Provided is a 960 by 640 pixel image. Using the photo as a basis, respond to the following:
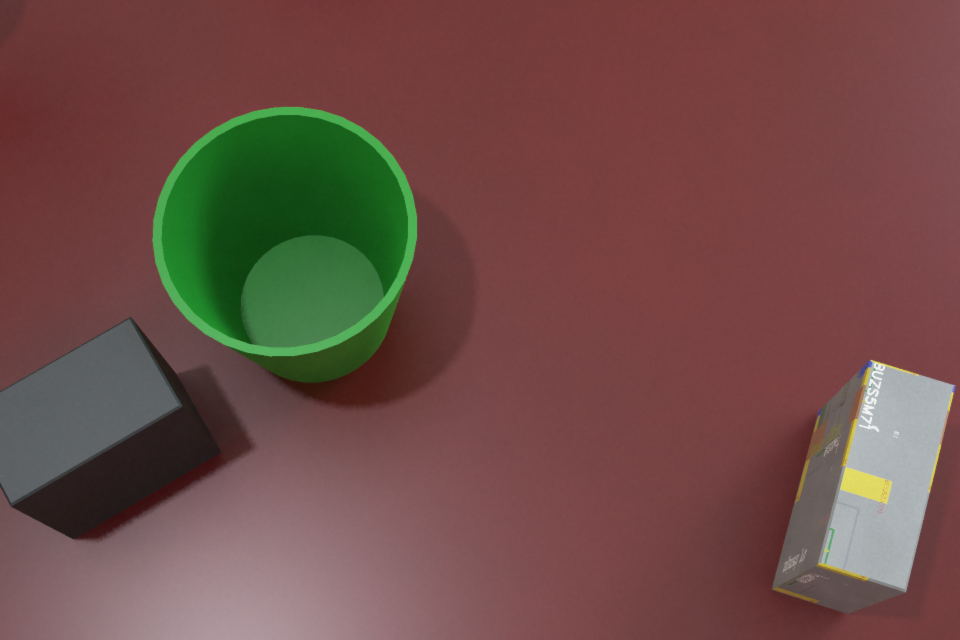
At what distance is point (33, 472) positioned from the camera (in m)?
0.493

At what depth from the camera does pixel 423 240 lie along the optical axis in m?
0.602

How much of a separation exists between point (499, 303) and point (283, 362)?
11.3 cm

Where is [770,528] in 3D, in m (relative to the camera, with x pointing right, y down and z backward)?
(0.111, 0.079, -0.570)

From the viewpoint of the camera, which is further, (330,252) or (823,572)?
(330,252)

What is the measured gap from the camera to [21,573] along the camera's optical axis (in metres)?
0.565

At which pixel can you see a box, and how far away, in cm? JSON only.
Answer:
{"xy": [97, 432], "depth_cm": 49.7}

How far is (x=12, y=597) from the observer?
563 mm

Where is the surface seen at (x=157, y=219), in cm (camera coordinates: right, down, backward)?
(-10.9, -3.4, -50.7)

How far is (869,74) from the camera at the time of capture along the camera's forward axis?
2.042 feet

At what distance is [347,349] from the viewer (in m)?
0.520

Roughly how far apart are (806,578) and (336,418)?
18.7 centimetres

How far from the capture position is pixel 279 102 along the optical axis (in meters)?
0.618

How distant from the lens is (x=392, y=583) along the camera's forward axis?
56.4 centimetres

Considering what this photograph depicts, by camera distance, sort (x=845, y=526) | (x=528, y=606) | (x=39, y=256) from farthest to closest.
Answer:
(x=39, y=256), (x=528, y=606), (x=845, y=526)

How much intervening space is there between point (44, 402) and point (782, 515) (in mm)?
274

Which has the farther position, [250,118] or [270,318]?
[270,318]

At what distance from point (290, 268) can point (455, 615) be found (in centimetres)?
15.0
